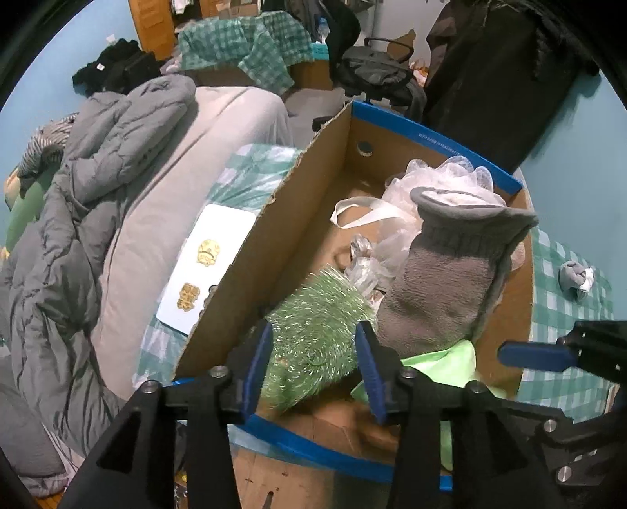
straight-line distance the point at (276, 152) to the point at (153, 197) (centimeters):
52
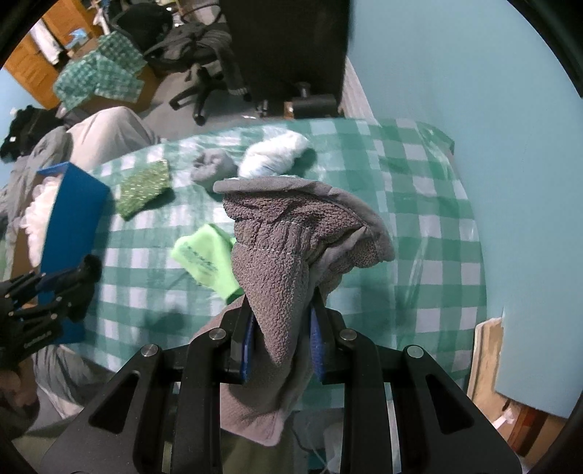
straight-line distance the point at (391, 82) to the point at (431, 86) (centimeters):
21
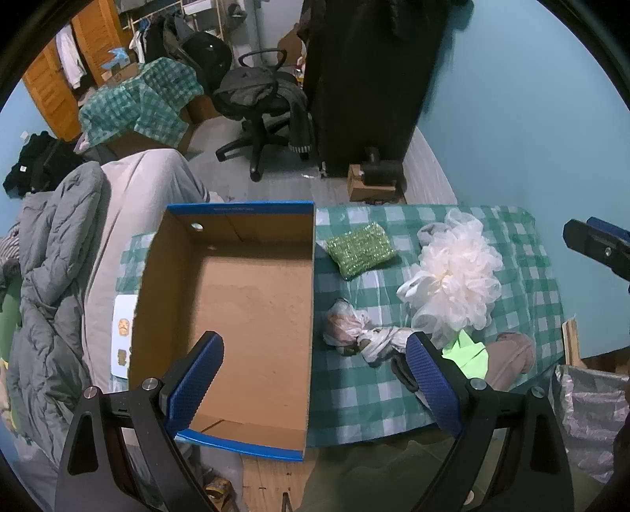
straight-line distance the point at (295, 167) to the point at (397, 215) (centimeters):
113
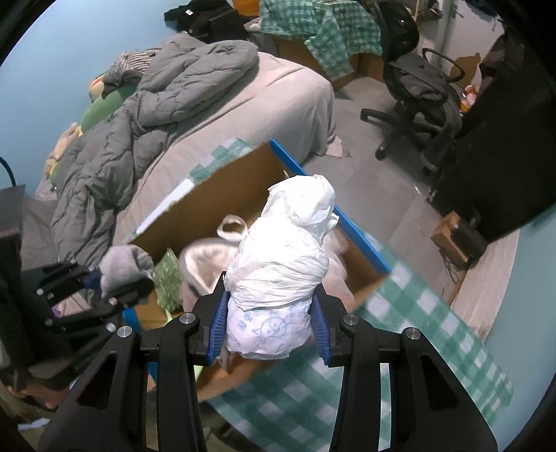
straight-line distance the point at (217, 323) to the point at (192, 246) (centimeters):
13
